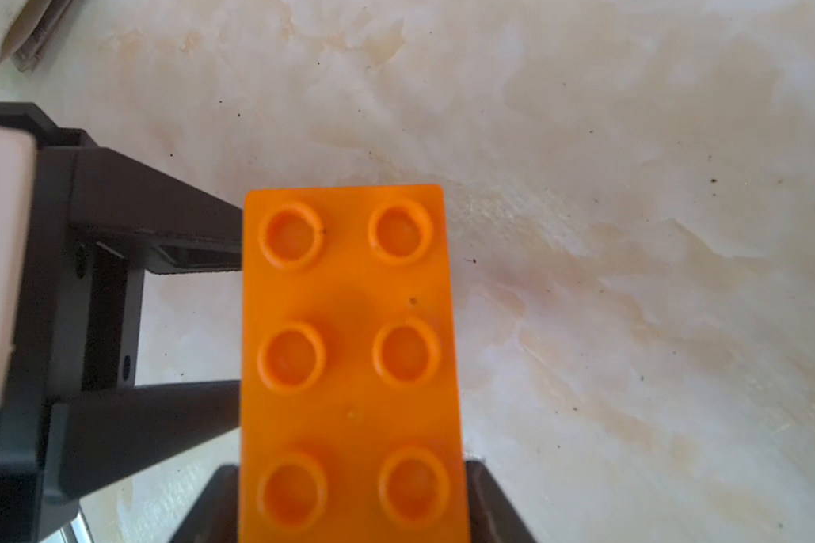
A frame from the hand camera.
Operator: By how much, and which way, is the top orange brick at (352, 394) off to the side of the gripper?
Robot: Right 0.1 centimeters
Operator: In the gripper frame, how far must I translate up or down so I'm aligned with the top orange brick at (352, 394)?
A: down 2.7 centimeters
B: up 2.7 centimeters
Robot: B: up 2.7 centimeters
